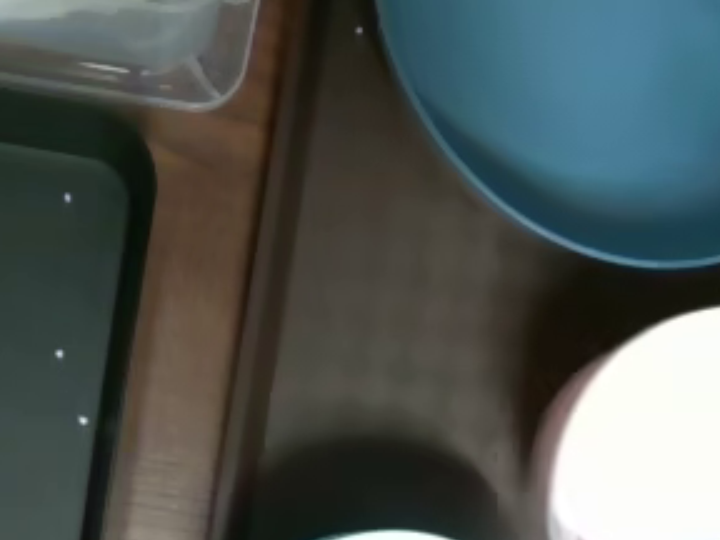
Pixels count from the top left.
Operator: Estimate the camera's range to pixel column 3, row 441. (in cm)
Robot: 27.1 cm.
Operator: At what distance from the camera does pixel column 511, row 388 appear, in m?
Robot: 0.313 m.
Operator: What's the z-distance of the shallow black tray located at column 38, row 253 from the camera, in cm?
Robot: 27.9 cm.
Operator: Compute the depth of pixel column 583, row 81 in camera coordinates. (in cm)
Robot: 32.9 cm.
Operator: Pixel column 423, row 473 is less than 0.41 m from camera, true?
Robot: Yep.
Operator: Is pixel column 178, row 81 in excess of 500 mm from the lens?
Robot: Nope.
